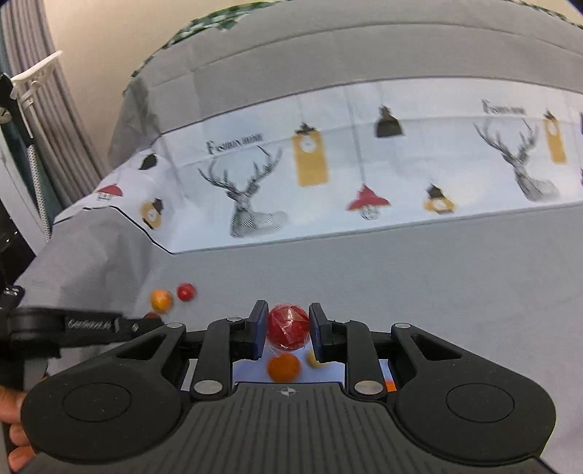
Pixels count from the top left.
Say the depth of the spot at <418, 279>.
13.7 inches
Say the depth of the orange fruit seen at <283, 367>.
10.7 inches
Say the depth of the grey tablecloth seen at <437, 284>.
13.0 inches
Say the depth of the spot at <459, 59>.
15.3 inches
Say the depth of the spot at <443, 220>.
16.5 inches
